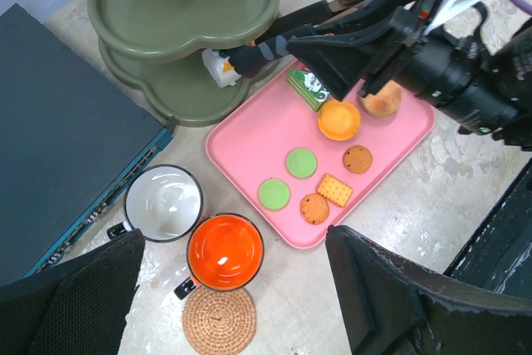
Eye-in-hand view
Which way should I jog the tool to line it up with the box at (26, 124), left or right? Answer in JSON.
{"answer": "left"}

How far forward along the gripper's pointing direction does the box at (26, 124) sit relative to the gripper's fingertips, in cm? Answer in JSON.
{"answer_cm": 25.6}

